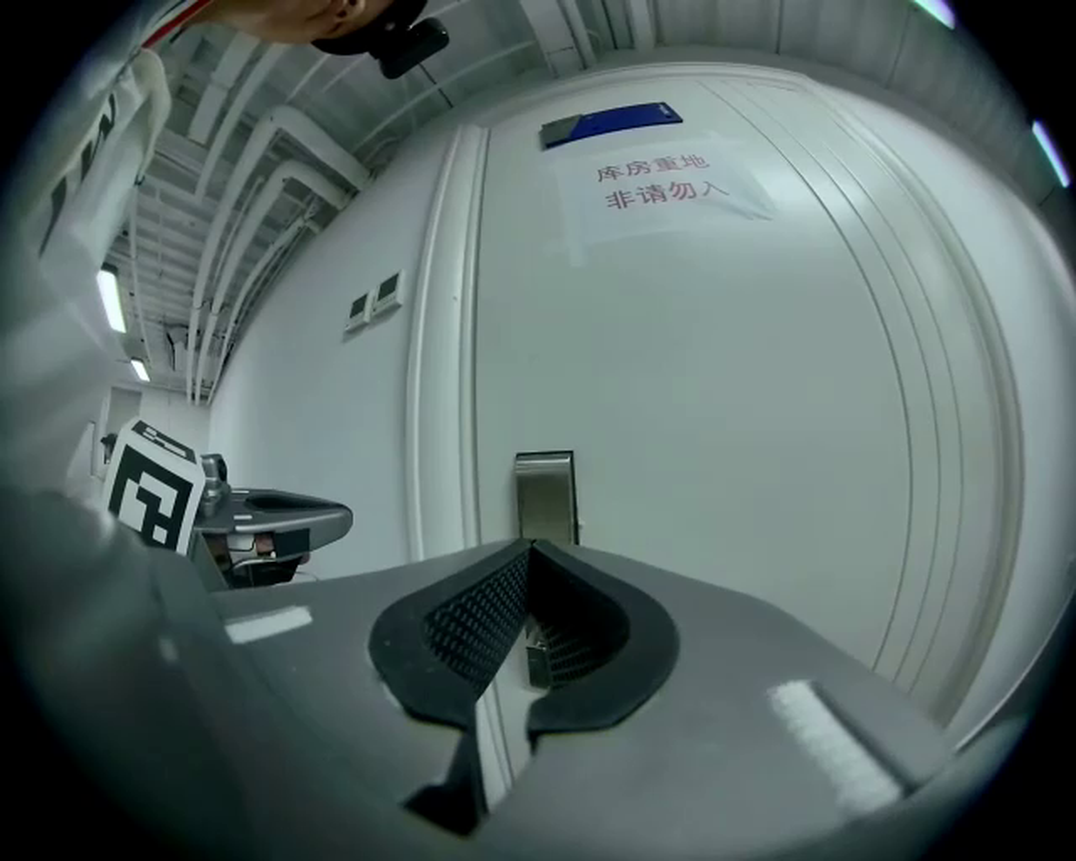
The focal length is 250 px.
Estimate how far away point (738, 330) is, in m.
0.220
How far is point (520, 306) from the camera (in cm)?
32.1
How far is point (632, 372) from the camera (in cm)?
26.0
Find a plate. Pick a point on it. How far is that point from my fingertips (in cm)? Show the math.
Where the fingertips would meet: pixel (519, 543), depth: about 10.7 cm
Plate: pixel (543, 495), depth: about 27.4 cm
Ahead = object depth - fingertip depth = 27.4 - 10.7 = 16.7 cm
Right of the fingertips: about 1.6 cm
Down from the fingertips: about 2.6 cm
Distance = sqrt(ahead^2 + right^2 + down^2) = sqrt(16.7^2 + 1.6^2 + 2.6^2) = 17.0 cm
